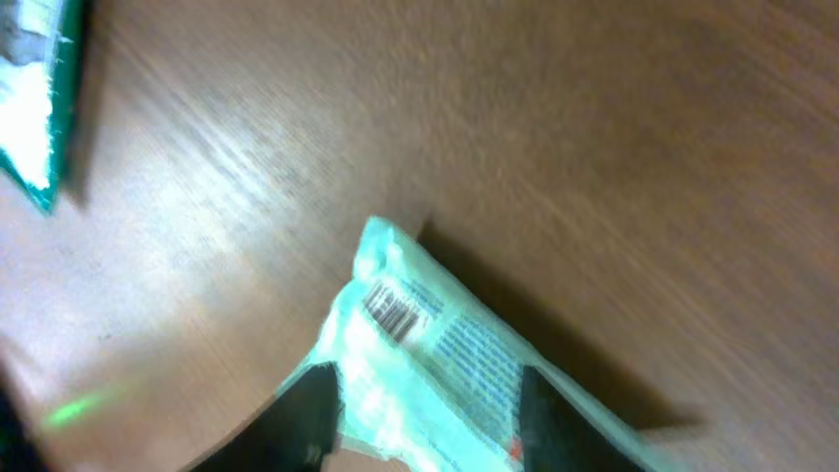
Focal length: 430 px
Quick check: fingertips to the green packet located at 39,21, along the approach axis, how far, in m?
0.178
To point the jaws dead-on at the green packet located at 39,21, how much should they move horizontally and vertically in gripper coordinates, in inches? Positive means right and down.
-7.9, -3.2
